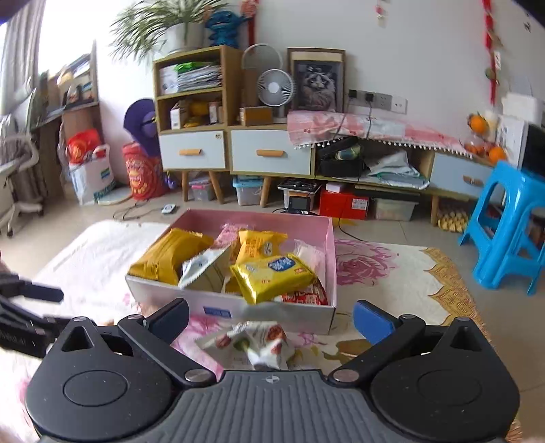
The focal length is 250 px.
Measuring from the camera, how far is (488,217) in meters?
0.91

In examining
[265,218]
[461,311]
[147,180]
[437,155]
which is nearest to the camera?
[461,311]

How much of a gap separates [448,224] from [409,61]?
0.88 meters

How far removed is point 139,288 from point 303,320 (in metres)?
0.20

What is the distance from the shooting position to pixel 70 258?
0.39m

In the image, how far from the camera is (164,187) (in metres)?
1.44

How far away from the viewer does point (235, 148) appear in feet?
3.62

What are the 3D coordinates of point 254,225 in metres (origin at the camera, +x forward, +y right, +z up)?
(0.429, -0.032, 0.026)

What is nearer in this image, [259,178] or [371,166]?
[371,166]

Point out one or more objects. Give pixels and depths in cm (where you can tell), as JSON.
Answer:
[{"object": "white wrapper", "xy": [255, 340], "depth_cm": 20.9}, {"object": "blue plastic stool", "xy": [507, 222]}, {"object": "pink box", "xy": [238, 308], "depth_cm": 26.0}]

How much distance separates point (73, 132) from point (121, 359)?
6.785ft

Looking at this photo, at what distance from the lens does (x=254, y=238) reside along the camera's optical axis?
0.35 metres

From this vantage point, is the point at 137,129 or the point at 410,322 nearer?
the point at 410,322

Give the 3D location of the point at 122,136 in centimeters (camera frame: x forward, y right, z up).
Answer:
(145.5, -108.0, 74.0)

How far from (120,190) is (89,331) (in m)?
1.86

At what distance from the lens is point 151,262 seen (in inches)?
11.34

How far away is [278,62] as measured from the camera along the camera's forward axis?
1.04 m

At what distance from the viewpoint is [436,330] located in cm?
7.6
